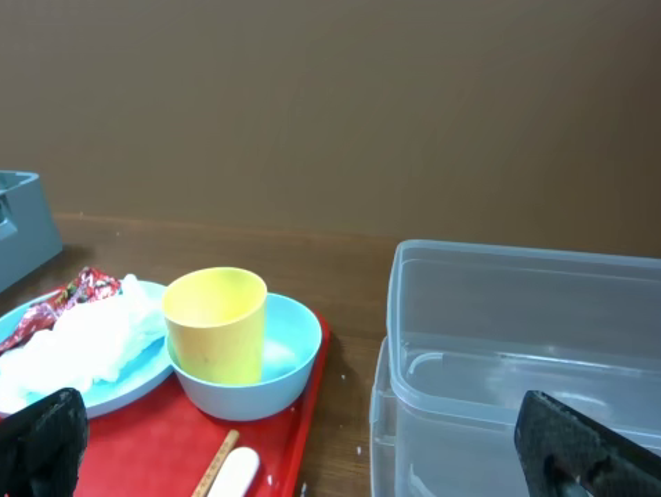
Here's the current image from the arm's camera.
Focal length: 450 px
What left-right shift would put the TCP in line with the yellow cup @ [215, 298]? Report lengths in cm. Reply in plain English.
Looks like 6.9 centimetres left.
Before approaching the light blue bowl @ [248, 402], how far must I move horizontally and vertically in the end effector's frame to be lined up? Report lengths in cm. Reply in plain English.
The gripper should go 3.8 centimetres left and 15.5 centimetres down.
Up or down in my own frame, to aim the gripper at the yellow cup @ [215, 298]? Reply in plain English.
In the gripper's frame, the vertical direction toward the yellow cup @ [215, 298] is down.
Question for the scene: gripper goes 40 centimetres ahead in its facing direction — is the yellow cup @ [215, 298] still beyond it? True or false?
false
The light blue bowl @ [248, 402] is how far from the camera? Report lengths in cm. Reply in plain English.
30.9 centimetres or so.
